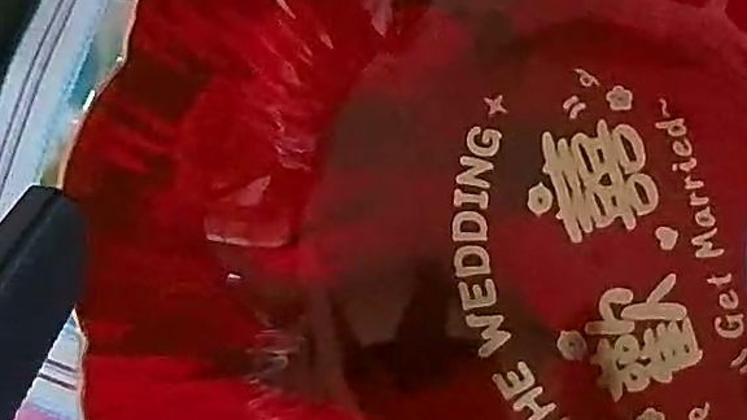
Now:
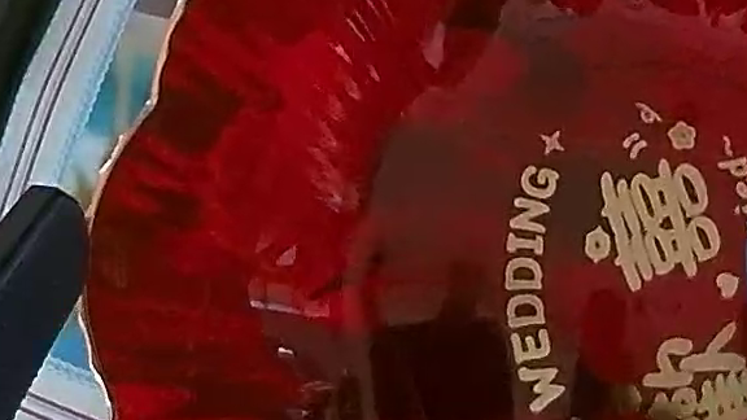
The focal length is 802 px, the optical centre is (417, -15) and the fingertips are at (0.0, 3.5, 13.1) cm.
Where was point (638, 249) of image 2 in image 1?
[579, 204]
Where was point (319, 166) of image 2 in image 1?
[278, 129]
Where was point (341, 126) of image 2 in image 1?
[298, 91]
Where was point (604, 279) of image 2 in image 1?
[547, 232]
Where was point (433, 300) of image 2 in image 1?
[386, 253]
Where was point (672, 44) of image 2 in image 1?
[609, 14]
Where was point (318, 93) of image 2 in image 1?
[275, 60]
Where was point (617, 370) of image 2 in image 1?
[561, 318]
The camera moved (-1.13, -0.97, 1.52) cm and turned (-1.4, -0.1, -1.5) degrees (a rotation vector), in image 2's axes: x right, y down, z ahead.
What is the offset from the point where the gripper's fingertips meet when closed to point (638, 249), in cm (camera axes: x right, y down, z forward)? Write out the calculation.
Same point in image 1: (579, 204)
Lens distortion: too large to triangulate
Depth by eye: about 15.6 cm
Right of the camera: about 4.6 cm
Down from the camera: about 5.5 cm
From the fingertips = (right, down, depth) - fingertips = (4.6, 5.5, 15.6) - (0.0, 3.5, 13.1) = (4.6, 2.0, 2.5) cm
Between the fingers? no
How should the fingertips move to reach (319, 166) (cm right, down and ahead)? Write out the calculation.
Same point in image 1: (278, 129)
Lens distortion: small
Corrected for the turn = (278, 129) rotated by (1.4, 0.1, 1.5) degrees = (277, 105)
Disparity in y = 105 - 166 = -61 px
Pixels from centre = 105 - (-15) = 120 px
Depth = (focal length * move down - pixels from centre * move ahead) / disparity = (802 * (-0.97) - 120 * 1.52) / (-61) = (-777.94 - 182.4) / (-61) = -960.34 / (-61) = 15.7 cm
Right of the camera = (x - centre x) * depth / focal length = (319 - 417) * 15.7 / 802 = -1.9 cm
Down from the camera = (y - centre y) * depth / focal length = (166 - (-15)) * 15.7 / 802 = 3.5 cm
From the fingertips = (right, down, depth) - fingertips = (-1.9, 3.5, 15.7) - (0.0, 3.5, 13.1) = (-1.9, 0.0, 2.6) cm
Between the fingers? no
